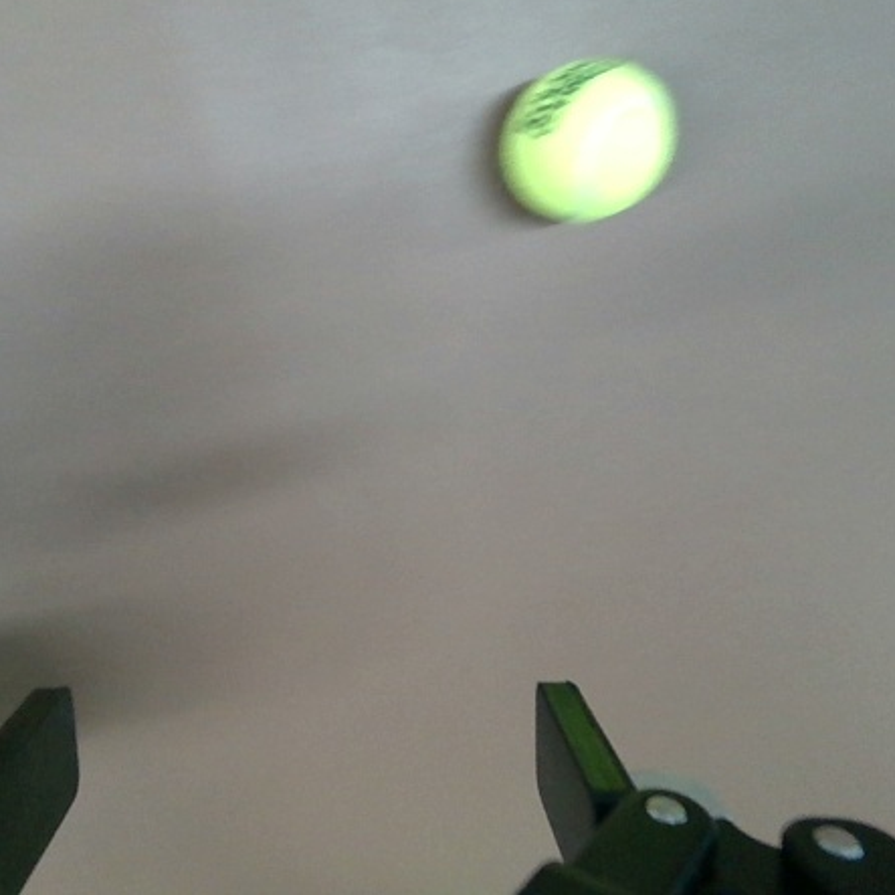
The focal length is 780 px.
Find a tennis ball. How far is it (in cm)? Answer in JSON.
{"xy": [588, 132], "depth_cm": 31.6}
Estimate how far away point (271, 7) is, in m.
0.35
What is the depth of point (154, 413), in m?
0.40
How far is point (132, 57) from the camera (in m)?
0.35
